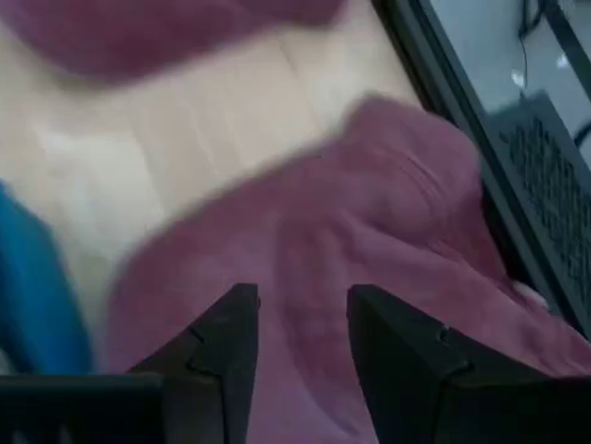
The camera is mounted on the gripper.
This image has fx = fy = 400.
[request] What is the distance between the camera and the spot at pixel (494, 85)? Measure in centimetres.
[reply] 123.7 cm
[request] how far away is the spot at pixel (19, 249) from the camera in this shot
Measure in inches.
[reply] 5.2 in
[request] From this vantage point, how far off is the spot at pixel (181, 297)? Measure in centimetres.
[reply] 16.0 cm
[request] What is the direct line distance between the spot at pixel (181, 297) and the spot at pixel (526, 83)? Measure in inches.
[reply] 55.3 in
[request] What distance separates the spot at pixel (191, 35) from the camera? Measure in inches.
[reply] 8.1 in
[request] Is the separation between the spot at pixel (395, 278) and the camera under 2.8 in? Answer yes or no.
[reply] No
